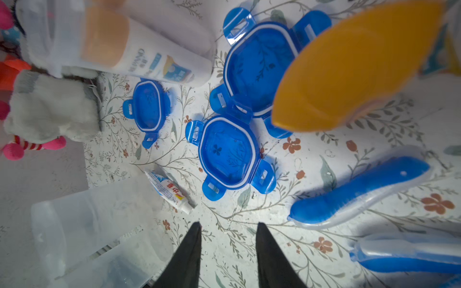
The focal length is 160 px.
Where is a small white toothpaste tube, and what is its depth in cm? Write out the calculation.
Pixel: (165, 187)
Edge pixels: (146, 169), (190, 211)
Size in pixels = √((190 − 146)² + (211 − 169)²) = 61 px
Actual size ≈ 10.1 cm
Depth = focal length × actual size ÷ size in pixels = 160 × 10.1 ÷ 61 = 26.5 cm
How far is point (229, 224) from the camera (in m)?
0.22
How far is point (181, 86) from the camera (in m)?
0.24
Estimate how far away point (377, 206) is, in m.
0.13
